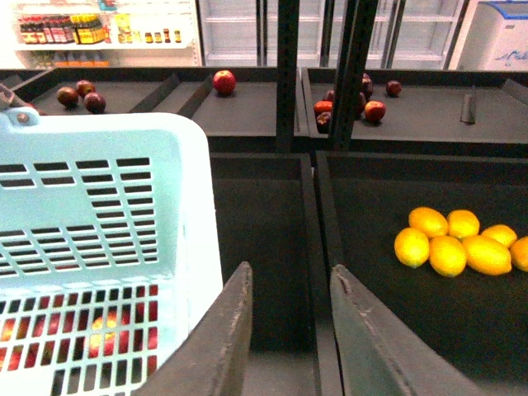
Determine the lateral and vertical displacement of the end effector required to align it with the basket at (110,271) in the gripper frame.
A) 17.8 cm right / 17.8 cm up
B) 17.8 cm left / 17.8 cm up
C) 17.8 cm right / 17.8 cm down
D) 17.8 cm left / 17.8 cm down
D) 17.8 cm left / 17.8 cm down
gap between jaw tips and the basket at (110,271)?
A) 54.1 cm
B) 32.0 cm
B) 32.0 cm
